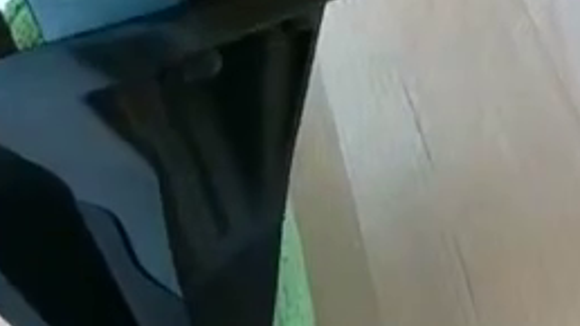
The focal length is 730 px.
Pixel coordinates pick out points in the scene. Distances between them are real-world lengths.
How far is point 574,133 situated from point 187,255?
6.9 centimetres

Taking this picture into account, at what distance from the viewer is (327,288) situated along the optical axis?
14.1cm

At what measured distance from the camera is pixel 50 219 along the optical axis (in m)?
0.128

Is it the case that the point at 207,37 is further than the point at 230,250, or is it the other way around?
the point at 230,250

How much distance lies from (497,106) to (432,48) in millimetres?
23

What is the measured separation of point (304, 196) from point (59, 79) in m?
0.071

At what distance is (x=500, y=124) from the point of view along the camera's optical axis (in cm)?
13.5

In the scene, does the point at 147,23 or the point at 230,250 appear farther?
the point at 230,250

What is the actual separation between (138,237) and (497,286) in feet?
0.195

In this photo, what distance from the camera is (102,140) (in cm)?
10.2

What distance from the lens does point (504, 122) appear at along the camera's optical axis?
13.5 centimetres

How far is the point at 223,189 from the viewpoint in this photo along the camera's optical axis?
0.112 meters

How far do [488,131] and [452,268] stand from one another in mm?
28

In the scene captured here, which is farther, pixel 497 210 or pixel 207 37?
pixel 497 210

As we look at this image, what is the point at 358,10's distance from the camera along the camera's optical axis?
0.565 feet

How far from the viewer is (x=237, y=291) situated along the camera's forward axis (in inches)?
4.67

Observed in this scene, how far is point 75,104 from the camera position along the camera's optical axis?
98 mm

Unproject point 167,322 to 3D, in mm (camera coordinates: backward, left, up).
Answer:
(-117, 19, -26)

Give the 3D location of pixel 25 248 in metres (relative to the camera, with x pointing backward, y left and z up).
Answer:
(-0.124, 0.043, -0.014)

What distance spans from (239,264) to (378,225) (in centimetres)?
3.5

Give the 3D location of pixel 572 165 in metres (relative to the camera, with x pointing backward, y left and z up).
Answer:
(-0.122, -0.049, 0.000)
